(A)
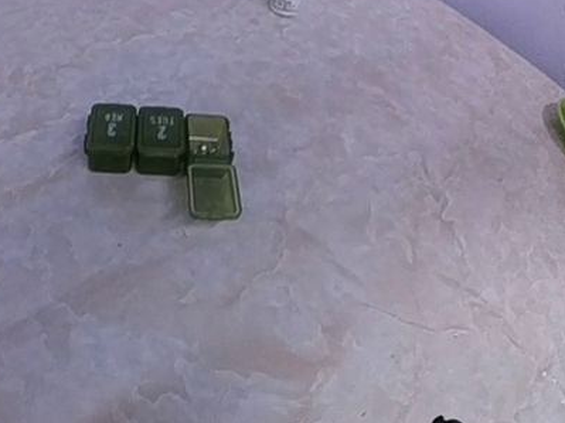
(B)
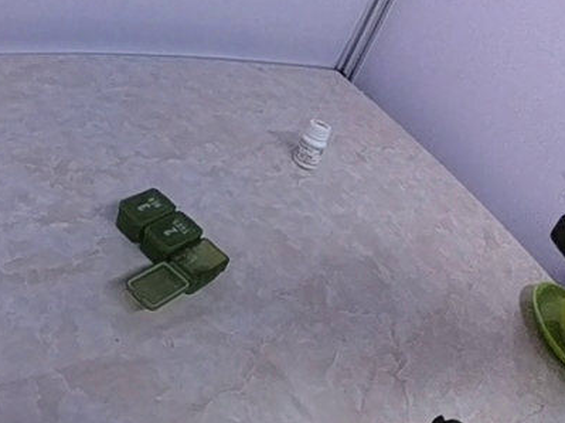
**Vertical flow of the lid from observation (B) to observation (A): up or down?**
up

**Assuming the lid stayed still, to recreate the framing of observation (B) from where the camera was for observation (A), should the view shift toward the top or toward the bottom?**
toward the top

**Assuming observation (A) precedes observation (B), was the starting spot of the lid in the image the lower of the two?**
no

